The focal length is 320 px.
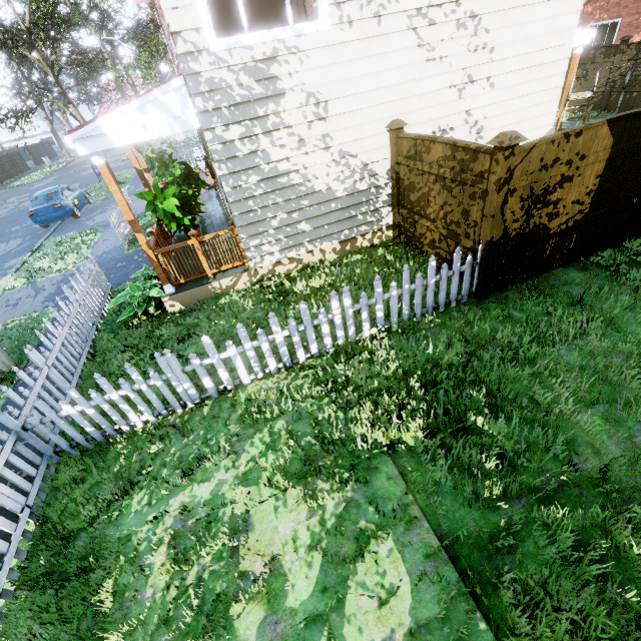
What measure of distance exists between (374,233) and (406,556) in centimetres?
646

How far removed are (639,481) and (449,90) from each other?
7132 millimetres

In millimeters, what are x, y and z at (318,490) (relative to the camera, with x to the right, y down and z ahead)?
(-17, 1874, 3537)

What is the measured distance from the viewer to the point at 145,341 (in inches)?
253

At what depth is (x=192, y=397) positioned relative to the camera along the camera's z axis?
4.72 m

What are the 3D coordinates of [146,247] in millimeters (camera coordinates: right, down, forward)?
(-3423, -1430, 6312)

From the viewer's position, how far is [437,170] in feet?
18.2

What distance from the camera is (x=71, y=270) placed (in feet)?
33.8

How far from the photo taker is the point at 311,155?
248 inches

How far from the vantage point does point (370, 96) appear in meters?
6.09

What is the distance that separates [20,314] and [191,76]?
25.5ft

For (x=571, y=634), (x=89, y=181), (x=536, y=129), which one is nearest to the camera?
(x=571, y=634)

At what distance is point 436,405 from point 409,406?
1.17ft

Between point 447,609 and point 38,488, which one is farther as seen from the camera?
point 38,488

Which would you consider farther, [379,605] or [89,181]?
[89,181]

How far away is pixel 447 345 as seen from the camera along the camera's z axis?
495 cm

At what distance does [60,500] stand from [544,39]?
11615 millimetres

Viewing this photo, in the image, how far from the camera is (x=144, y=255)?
10.1 m

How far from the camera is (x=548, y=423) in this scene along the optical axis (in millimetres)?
3713

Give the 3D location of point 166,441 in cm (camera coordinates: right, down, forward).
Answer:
(-208, 163, 433)

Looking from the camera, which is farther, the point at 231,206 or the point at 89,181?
the point at 89,181

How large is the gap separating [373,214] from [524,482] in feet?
19.4

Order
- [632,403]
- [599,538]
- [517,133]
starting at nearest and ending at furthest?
[599,538] < [632,403] < [517,133]
